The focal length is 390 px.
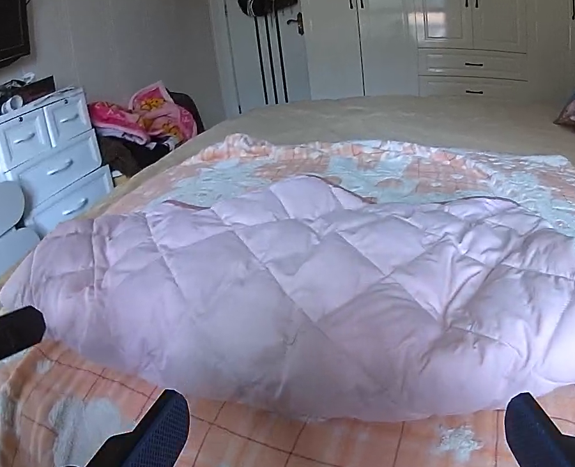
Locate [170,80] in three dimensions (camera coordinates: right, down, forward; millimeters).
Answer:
(-940, -1210, 2838)

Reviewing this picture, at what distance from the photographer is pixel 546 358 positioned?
19.0 cm

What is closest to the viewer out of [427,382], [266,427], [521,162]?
[427,382]

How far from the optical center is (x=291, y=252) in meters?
0.33

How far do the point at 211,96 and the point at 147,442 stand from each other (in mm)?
3691

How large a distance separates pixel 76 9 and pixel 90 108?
2.444ft

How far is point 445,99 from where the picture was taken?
168.3 cm

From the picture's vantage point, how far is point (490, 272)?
27.9 centimetres

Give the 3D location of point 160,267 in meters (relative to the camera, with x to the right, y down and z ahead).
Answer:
(-0.108, 0.027, 0.321)

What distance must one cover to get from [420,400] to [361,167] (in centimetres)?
66.1

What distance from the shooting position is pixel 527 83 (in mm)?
2288

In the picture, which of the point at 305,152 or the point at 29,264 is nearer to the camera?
the point at 29,264

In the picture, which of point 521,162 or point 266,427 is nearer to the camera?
point 266,427

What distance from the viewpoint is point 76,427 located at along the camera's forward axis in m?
0.31

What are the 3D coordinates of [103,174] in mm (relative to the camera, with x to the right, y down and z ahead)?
(-910, -310, 1777)

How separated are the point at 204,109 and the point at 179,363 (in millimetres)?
3386

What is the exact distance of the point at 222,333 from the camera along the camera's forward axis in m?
0.27

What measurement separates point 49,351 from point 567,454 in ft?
1.63

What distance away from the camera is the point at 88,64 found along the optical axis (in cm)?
200.6

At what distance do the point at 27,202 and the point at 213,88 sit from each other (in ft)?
8.13

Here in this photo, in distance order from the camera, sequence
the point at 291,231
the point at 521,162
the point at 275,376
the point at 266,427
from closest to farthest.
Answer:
the point at 275,376, the point at 266,427, the point at 291,231, the point at 521,162

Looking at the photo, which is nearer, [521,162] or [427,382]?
[427,382]

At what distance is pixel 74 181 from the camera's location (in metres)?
1.61
